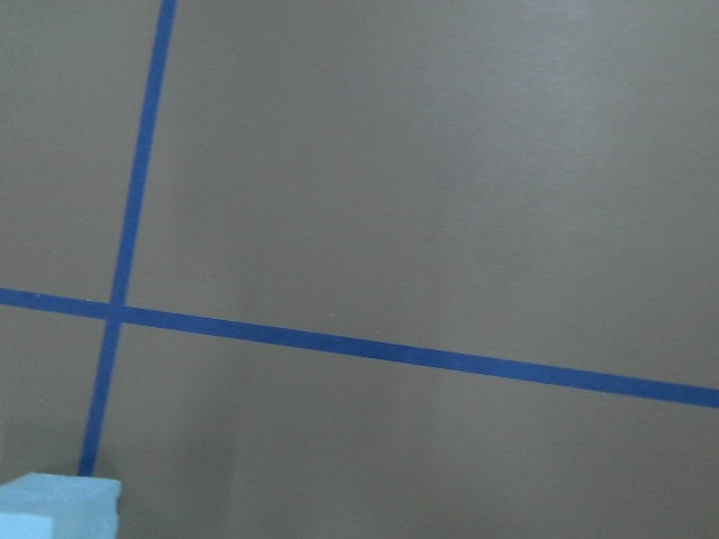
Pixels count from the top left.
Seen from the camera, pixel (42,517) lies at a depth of 9.8 in.
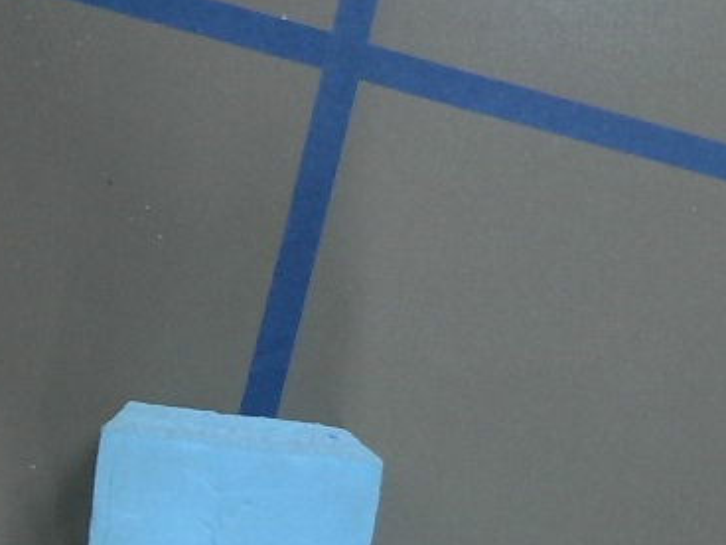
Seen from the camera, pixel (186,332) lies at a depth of 9.4 in.
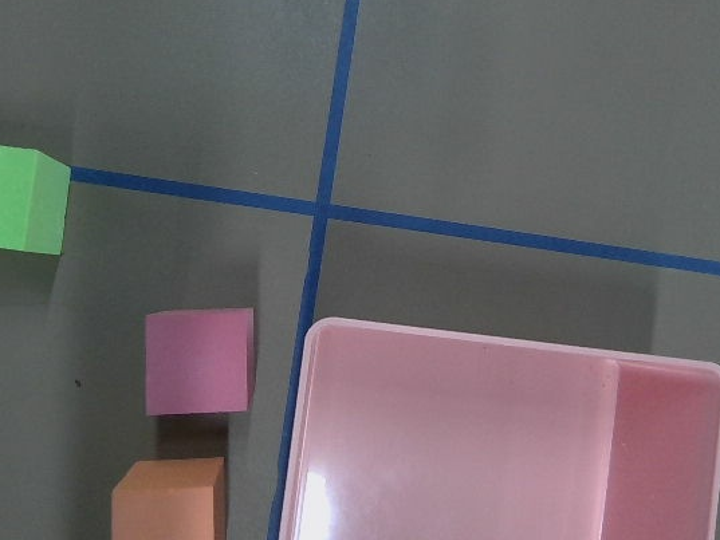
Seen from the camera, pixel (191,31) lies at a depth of 16.8 in.
